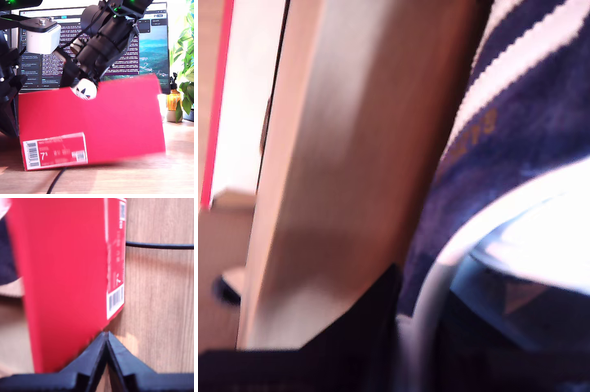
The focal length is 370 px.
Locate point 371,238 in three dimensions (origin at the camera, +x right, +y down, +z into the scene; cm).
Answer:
(-0.8, 1.5, 13.4)

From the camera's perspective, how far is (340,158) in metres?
0.119

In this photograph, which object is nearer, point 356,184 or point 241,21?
point 356,184

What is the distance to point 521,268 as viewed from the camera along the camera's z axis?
0.094m

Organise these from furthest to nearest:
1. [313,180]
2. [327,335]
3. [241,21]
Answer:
[241,21]
[313,180]
[327,335]

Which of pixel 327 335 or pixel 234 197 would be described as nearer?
pixel 327 335

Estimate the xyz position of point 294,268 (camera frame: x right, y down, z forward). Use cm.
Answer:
(-3.5, 2.6, 13.4)

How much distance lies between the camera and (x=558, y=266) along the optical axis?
0.313 feet

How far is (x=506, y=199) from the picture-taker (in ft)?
0.249

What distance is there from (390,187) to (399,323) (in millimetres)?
47

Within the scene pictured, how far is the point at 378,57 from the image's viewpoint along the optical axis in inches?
4.28

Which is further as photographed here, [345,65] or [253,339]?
[253,339]

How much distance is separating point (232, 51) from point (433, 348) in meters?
0.260

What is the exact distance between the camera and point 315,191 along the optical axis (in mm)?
123

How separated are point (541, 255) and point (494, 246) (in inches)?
0.51

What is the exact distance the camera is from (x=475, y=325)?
0.088m

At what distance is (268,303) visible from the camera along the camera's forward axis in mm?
139

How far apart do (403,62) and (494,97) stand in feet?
0.117

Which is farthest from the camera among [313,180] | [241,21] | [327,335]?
[241,21]

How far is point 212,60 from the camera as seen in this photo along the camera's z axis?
362mm

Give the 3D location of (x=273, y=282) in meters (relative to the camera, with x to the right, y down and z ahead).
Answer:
(-0.043, 0.031, 0.134)

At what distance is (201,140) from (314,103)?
0.328 m

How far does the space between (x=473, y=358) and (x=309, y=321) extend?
0.319ft
